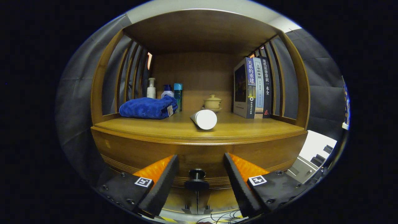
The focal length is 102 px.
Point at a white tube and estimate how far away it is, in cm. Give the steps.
Position in the image: (204, 119)
Endpoints: (196, 126), (214, 112)
Apparent size = √((214 − 196)² + (126 − 112)²) = 23 px
Real size ≈ 4.6 cm
Depth = focal length × real size ÷ apparent size = 102 × 4.6 ÷ 23 = 20.4 cm
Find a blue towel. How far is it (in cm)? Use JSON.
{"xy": [147, 108], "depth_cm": 29.3}
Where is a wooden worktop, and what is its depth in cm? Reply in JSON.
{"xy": [248, 129], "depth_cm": 20.7}
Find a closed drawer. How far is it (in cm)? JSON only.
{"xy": [199, 155], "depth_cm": 15.6}
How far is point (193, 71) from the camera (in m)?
0.53
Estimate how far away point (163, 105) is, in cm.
32.8
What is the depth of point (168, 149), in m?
0.15
